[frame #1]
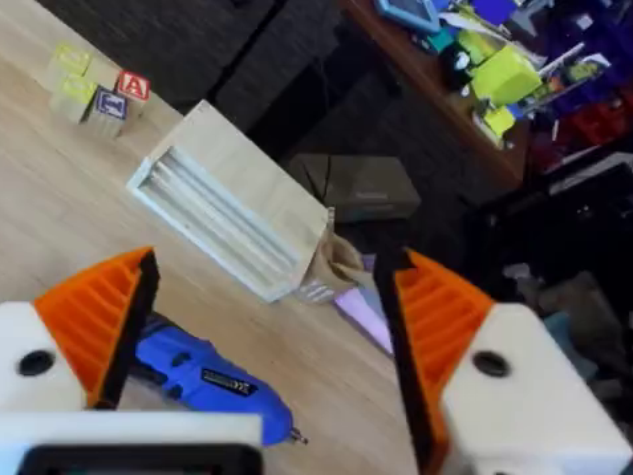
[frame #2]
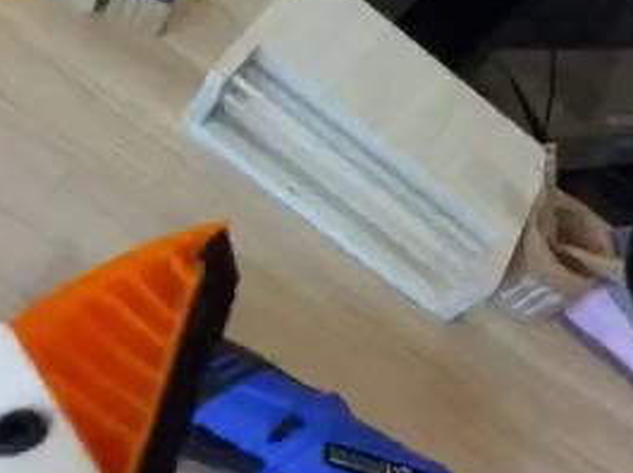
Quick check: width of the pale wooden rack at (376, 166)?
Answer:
0.125 m.
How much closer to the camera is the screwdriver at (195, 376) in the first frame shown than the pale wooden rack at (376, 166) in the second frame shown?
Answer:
0.103 m.
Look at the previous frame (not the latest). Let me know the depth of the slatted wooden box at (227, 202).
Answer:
0.472 m.
